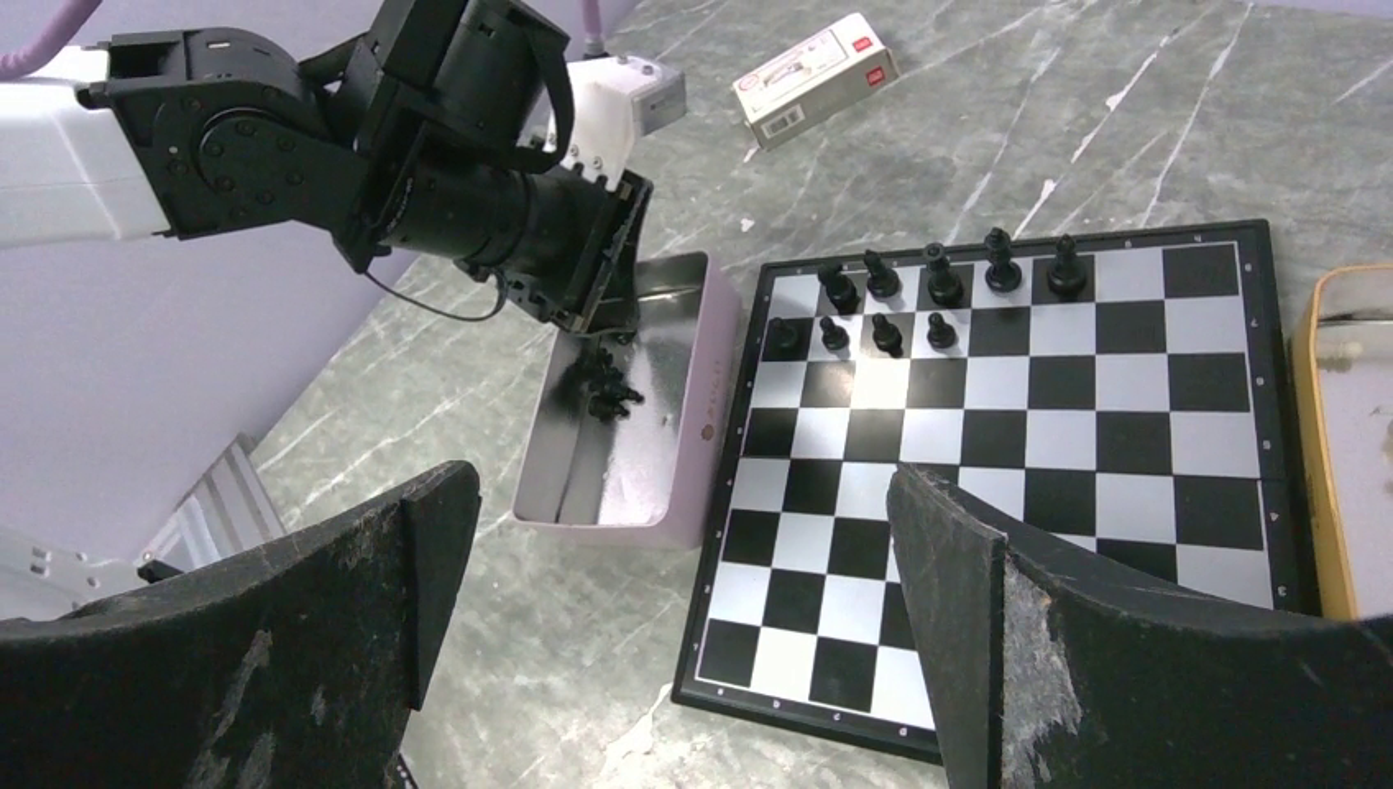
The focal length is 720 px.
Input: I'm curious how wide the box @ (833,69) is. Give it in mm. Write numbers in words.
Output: sixty millimetres
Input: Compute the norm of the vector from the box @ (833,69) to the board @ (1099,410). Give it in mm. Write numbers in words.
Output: three hundred fifteen millimetres
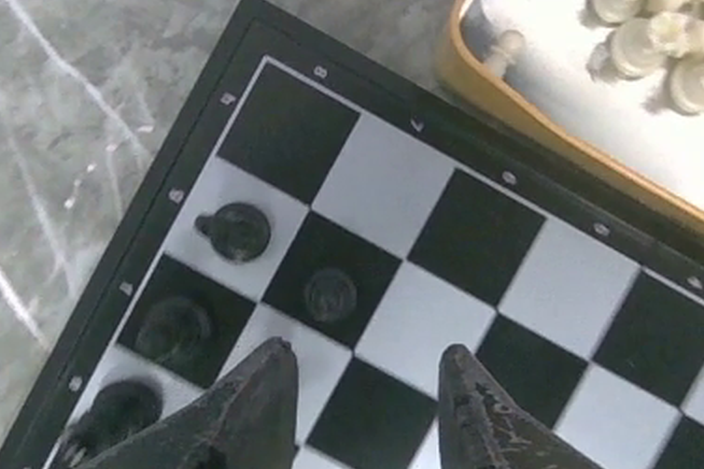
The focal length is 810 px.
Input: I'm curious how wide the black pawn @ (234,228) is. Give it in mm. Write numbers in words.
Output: eighteen millimetres
